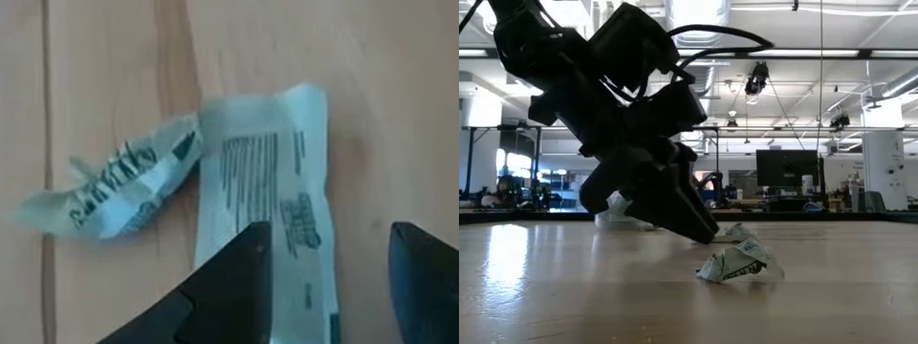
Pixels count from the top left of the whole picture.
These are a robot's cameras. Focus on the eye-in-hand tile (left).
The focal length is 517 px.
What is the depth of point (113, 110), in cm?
13.8
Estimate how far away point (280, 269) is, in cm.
10.9
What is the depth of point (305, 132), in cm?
12.2
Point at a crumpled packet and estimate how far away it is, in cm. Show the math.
Position in the image: (111, 188)
Opposite edges: (29, 225), (200, 156)
Apparent size = sqrt((200 - 29)^2 + (225 - 156)^2) = 184 px
Actual size ≈ 4.6 cm
Depth = focal length * actual size / apparent size = 517 * 4.6 / 184 = 12.9 cm
